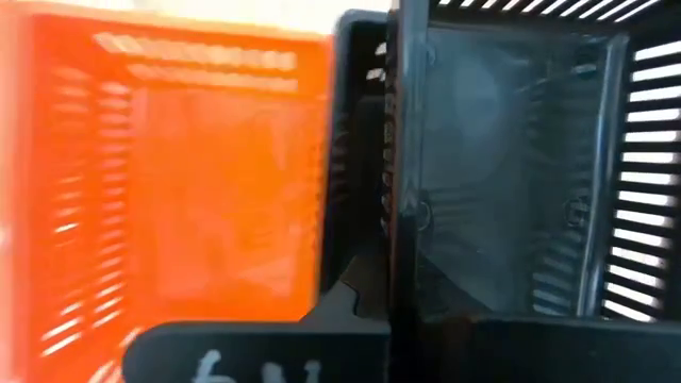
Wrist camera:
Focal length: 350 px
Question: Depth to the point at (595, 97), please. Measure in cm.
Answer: 14.0 centimeters.

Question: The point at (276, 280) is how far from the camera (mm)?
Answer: 190 millimeters.

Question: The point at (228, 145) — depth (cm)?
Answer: 18.3 centimeters.

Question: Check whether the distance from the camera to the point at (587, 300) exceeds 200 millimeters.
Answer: No.

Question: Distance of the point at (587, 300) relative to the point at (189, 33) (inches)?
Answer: 7.8 inches.

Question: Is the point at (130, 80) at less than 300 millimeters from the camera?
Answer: Yes.

